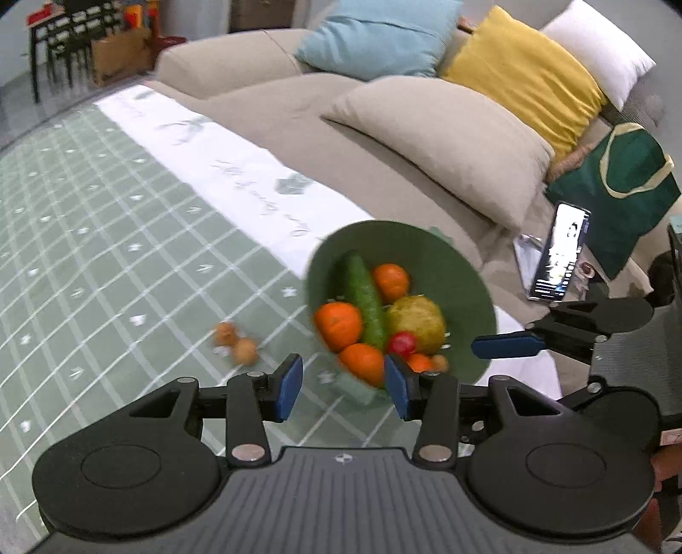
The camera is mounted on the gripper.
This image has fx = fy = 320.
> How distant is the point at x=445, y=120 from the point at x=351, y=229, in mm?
It's about 372 millimeters.
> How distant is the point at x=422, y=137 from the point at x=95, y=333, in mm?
It's about 567 millimeters.
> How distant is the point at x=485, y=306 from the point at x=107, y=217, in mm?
It's about 505 millimeters.
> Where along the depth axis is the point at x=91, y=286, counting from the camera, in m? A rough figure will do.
Roughly 0.30 meters from the viewpoint.
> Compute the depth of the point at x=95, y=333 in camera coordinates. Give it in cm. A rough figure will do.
Looks like 27 centimeters.
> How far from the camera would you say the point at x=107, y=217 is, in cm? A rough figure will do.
Estimated at 36 centimeters.
